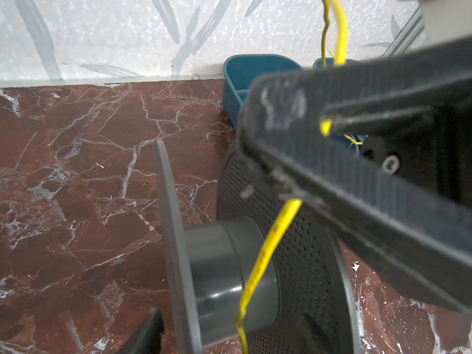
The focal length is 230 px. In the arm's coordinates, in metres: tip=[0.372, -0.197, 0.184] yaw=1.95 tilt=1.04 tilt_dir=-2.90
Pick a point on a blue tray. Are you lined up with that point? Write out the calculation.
Blue tray: pixel (244, 67)
Where the gripper would land if lowered straight down: (207, 336)
Error right in the picture ≈ 0.059 m
Error up in the picture ≈ 0.395 m
Picture right, in the arm's axes = (cos(yaw), sin(yaw)) = (cos(1.95), sin(1.95)) = (-0.370, 0.929)
Picture up, in the arm's axes = (-sin(yaw), cos(yaw)) = (-0.929, -0.370)
Move = error right × picture right + error up × picture up = 0.059 × (-0.370, 0.929) + 0.395 × (-0.929, -0.370) = (-0.389, -0.091) m
Goal = tip + move = (0.372, -0.197) + (-0.389, -0.091) = (-0.017, -0.288) m
Length of the move = √((-0.389)² + (-0.091)²) = 0.400 m
Lined up (within 0.02 m)? 0.400 ≥ 0.02, so no
